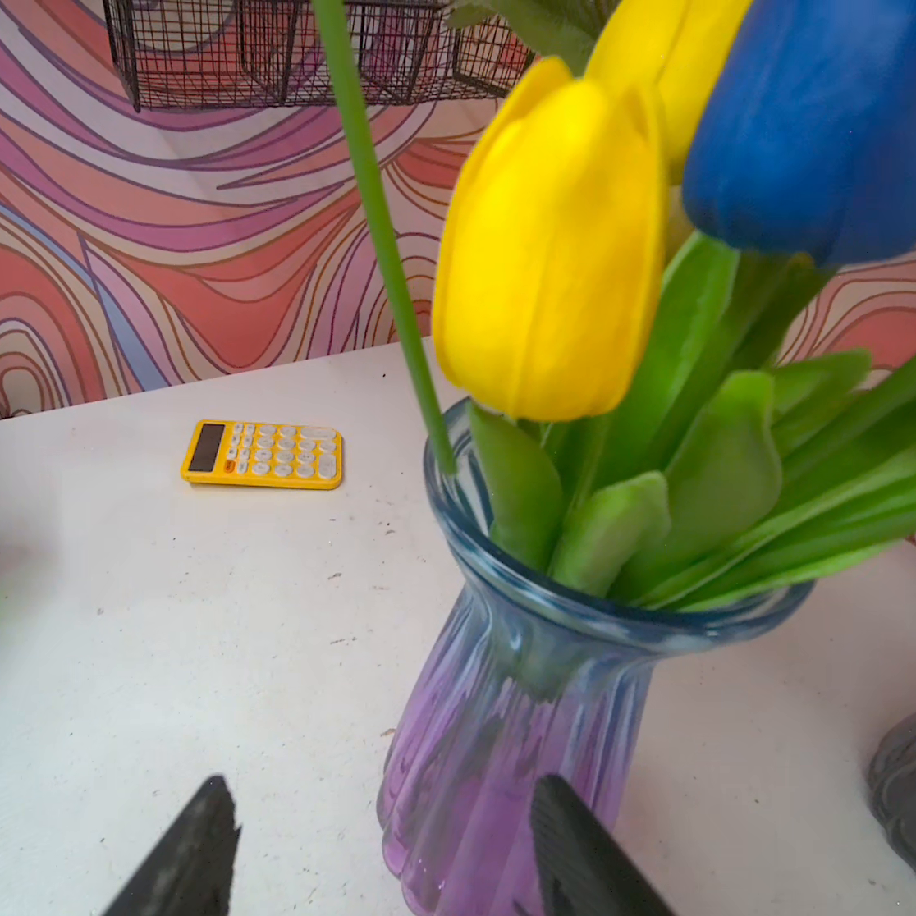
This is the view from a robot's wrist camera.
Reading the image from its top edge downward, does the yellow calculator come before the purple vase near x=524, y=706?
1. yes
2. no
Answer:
1
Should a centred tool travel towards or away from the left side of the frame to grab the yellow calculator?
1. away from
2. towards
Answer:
2
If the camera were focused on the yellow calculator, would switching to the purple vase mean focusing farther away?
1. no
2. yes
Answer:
1
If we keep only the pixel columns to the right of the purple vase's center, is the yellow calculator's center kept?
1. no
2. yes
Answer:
1
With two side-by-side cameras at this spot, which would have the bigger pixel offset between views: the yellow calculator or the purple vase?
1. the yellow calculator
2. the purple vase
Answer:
2
